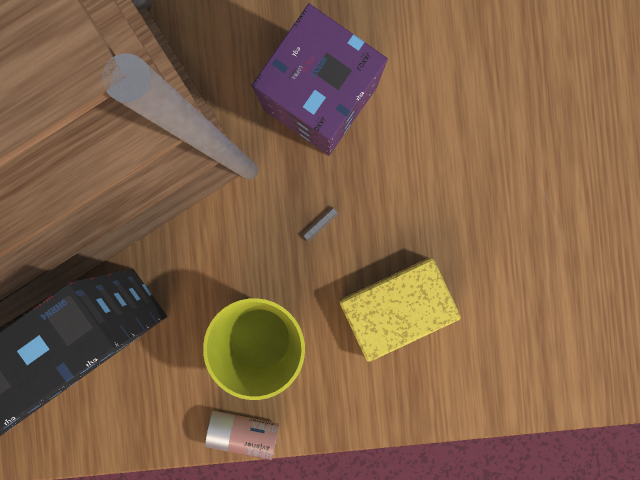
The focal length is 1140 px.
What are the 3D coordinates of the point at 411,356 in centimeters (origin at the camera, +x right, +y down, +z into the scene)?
(8.3, 10.6, 103.5)

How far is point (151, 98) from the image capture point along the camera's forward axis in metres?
0.403

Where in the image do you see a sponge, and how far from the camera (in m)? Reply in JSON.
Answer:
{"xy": [399, 309], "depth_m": 0.999}

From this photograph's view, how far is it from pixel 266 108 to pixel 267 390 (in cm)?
24.1

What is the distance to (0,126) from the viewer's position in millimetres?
389

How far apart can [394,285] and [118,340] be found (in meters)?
0.292

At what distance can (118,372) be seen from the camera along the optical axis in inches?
40.80

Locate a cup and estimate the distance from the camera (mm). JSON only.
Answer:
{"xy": [254, 349], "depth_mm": 1032}

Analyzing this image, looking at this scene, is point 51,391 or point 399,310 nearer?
point 51,391

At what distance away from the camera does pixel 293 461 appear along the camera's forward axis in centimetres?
187.0

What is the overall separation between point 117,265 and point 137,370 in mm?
97

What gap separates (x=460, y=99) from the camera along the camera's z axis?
1.033 meters

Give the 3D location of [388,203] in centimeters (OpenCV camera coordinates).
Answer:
(6.2, -3.3, 103.4)

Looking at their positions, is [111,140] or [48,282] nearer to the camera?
[111,140]

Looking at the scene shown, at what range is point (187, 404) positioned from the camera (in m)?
1.037

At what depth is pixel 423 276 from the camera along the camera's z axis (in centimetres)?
99.9

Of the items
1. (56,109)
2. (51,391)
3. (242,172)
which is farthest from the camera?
(242,172)

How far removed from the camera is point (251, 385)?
97.6 centimetres

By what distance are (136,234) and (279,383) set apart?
0.628 ft
